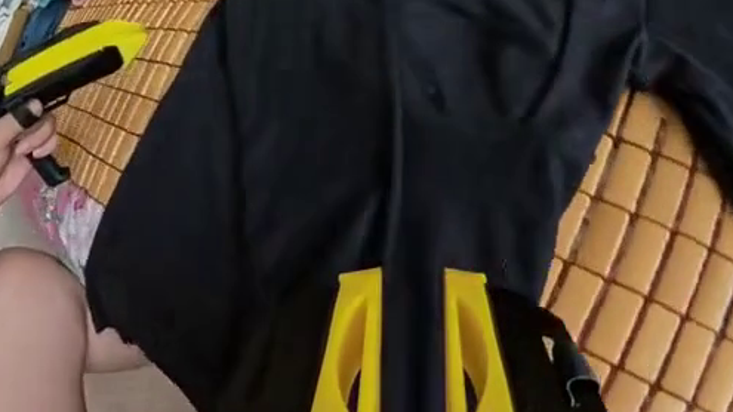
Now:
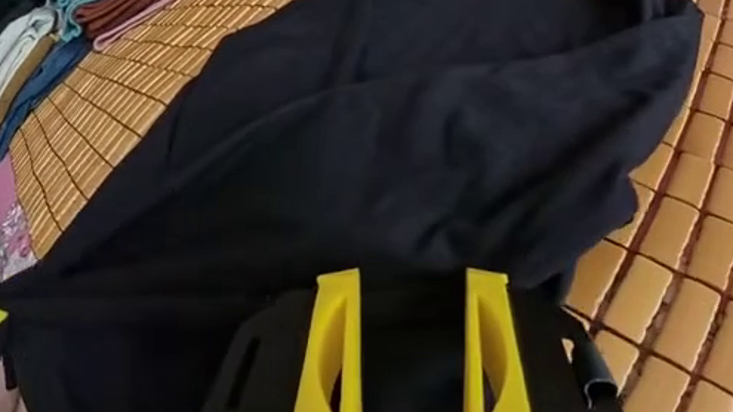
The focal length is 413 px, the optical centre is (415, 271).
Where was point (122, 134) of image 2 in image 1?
[150, 68]
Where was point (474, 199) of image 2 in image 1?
[510, 57]
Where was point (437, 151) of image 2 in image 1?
[472, 25]
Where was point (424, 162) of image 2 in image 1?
[464, 34]
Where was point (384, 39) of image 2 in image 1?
out of view
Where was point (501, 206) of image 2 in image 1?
[531, 59]
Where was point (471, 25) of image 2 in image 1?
out of view
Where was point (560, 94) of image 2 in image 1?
out of view
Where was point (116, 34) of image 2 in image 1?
out of view
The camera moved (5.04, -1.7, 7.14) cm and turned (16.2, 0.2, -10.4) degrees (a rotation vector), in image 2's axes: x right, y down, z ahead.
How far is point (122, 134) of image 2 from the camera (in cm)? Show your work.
Same point in image 1: (150, 68)
Lens distortion: too large to triangulate
Depth by eye ~ 37.0 cm
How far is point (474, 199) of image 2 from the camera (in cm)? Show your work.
Same point in image 1: (510, 57)
Lens distortion: too large to triangulate
Depth by eye ~ 20.8 cm
